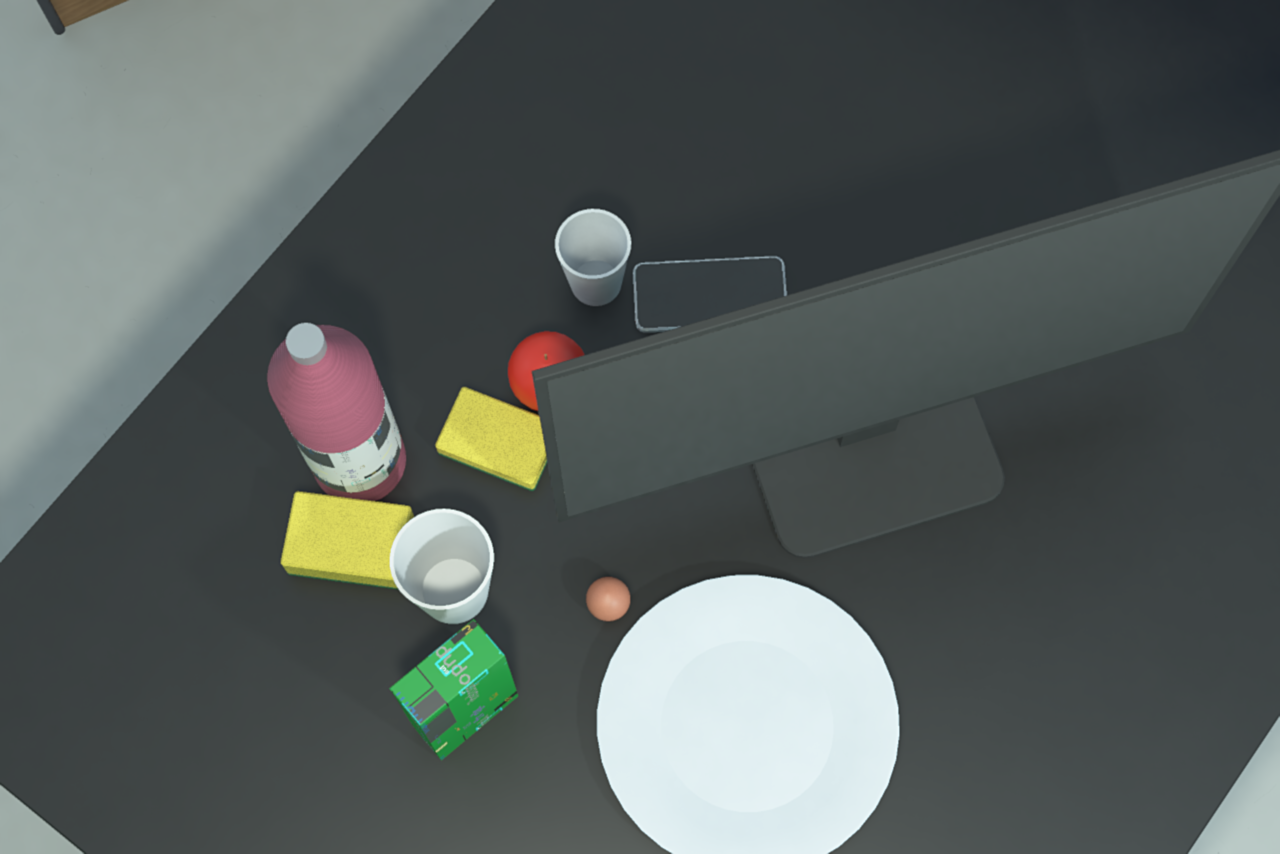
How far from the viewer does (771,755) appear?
1.853 m

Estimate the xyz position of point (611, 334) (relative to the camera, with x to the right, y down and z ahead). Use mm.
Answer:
(-27, -88, 1987)

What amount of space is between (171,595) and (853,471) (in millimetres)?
638

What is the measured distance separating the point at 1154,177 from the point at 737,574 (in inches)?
22.60

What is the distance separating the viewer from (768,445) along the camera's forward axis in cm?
182.6

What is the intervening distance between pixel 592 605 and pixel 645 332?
28.0 cm

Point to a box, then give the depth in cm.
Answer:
[456, 689], 170.4 cm

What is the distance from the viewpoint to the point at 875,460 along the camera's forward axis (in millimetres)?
1933

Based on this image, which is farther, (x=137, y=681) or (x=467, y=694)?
(x=137, y=681)

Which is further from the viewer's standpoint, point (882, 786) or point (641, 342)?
point (882, 786)

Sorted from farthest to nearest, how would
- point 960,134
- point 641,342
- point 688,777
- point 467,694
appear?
point 960,134
point 688,777
point 467,694
point 641,342

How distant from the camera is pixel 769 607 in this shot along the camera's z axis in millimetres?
1885

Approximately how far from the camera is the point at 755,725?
73.28 inches

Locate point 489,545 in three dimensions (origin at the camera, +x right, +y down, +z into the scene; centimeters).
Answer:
(-13.1, 10.3, 180.7)

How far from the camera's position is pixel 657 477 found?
1.813 metres

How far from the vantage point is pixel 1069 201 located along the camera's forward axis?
2.026 meters

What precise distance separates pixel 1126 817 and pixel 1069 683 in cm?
12.7

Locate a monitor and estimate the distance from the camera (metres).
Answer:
[892, 365], 1.721 metres

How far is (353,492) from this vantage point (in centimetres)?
189.9
